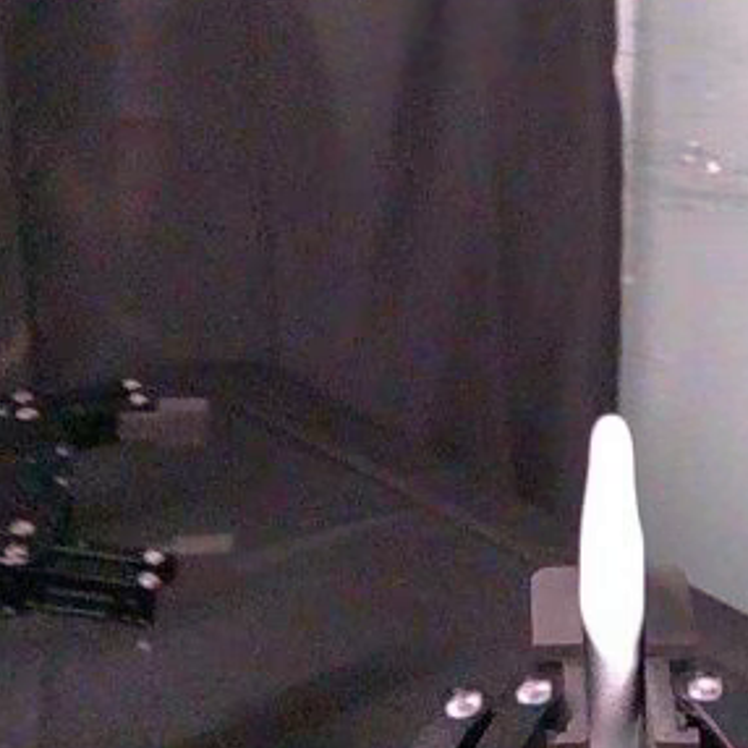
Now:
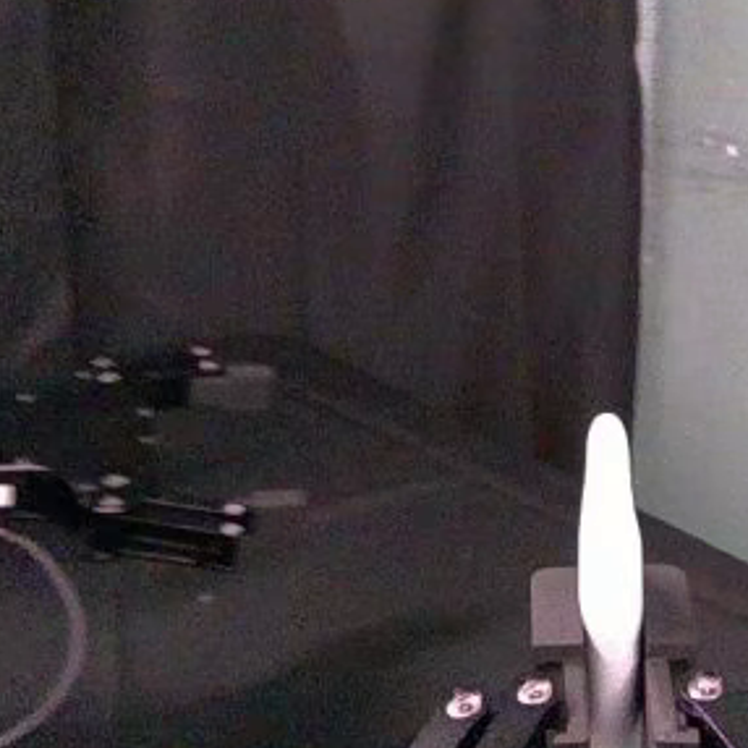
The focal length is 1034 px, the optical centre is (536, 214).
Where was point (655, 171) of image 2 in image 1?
[635, 188]
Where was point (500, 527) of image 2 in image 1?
[462, 564]
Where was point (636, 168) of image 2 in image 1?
[616, 186]
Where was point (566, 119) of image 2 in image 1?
[543, 135]
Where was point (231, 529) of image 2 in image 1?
[148, 580]
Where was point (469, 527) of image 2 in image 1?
[429, 564]
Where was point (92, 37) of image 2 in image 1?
[50, 53]
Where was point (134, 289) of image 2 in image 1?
[96, 312]
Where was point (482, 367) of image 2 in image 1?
[458, 391]
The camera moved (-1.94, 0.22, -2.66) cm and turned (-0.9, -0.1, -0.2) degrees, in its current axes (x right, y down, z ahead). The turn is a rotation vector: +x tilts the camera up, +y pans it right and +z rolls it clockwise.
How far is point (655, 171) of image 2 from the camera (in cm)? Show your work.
In image 1: (635, 188)
Lens distortion: small
Without the rotation = (635, 188) rotated by (0.9, 0.1, 0.2) degrees = (637, 172)
Shift in x = 637 − 655 = -18 px
Pixels from centre = 637 − 536 = 101 px
Depth = (focal length × move right − pixels from centre × move ahead) / shift = (1034 × (-1.94) − 101 × (-2.66)) / (-18) = (-2005.96 − (-268.66)) / (-18) = -1737.3 / (-18) = 96.5 cm
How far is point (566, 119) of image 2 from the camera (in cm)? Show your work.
In image 1: (543, 135)
Lens distortion: small
Without the rotation = (543, 135) rotated by (0.9, 0.1, 0.2) degrees = (545, 119)
Shift in x = 545 − 566 = -21 px
Pixels from centre = 545 − 536 = 9 px
Depth = (focal length × move right − pixels from centre × move ahead) / shift = (1034 × (-1.94) − 9 × (-2.66)) / (-21) = (-2005.96 − (-23.94)) / (-21) = -1982.02 / (-21) = 94.4 cm
